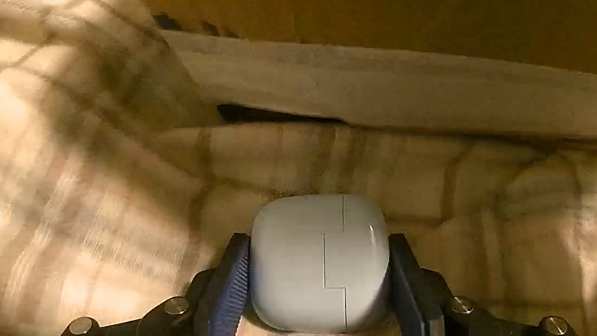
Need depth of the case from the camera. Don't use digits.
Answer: One hundred three millimetres
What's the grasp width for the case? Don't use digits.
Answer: Forty-five millimetres
